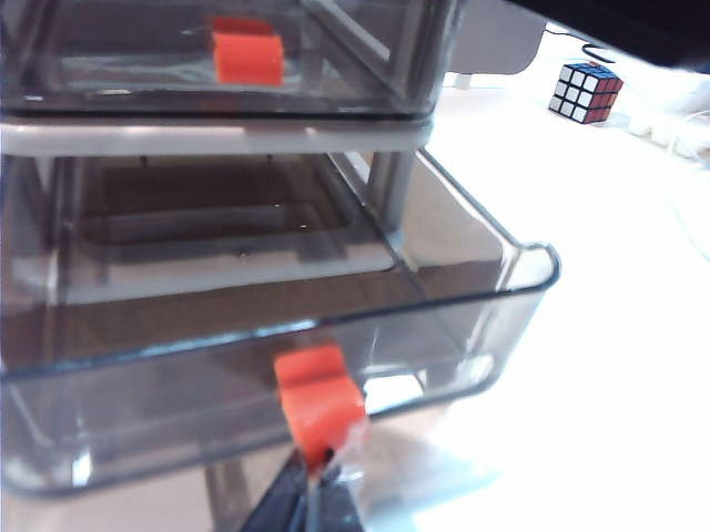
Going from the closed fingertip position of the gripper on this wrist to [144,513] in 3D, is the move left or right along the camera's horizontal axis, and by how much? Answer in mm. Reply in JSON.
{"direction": "left", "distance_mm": 78}

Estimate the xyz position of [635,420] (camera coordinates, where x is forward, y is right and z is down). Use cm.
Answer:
(27.4, 14.6, 8.3)

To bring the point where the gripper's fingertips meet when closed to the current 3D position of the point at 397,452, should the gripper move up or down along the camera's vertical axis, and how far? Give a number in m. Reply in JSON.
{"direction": "down", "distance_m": 0.049}

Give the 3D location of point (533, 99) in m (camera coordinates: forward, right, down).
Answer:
(0.736, 0.245, -0.245)

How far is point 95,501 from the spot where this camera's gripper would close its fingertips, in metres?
0.15

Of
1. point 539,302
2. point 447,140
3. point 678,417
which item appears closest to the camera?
point 678,417

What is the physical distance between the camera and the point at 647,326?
34.3 cm

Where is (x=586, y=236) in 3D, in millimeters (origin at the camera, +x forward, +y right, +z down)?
(431, 189, -26)

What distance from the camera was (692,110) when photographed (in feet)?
2.07

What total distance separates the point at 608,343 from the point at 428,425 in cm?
14.5

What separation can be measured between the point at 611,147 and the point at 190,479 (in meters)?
0.60

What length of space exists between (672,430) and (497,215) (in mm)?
220

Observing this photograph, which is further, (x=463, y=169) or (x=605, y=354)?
(x=463, y=169)

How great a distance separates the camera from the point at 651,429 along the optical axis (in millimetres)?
271

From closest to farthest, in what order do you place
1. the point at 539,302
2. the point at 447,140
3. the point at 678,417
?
the point at 678,417 < the point at 539,302 < the point at 447,140

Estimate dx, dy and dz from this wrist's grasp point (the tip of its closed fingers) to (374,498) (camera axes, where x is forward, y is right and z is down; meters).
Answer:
(0.124, 0.014, 0.062)

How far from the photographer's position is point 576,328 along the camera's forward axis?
12.97 inches

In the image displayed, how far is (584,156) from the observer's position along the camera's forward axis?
22.90 inches

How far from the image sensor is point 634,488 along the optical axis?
24.0 centimetres

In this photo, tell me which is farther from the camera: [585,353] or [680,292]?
[680,292]

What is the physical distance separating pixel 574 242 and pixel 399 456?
0.27 m

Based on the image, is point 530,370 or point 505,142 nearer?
point 530,370

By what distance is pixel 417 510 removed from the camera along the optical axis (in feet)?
0.71

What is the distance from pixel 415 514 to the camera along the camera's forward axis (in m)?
0.21

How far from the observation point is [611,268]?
0.40 meters

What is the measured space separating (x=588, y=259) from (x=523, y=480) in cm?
22.2
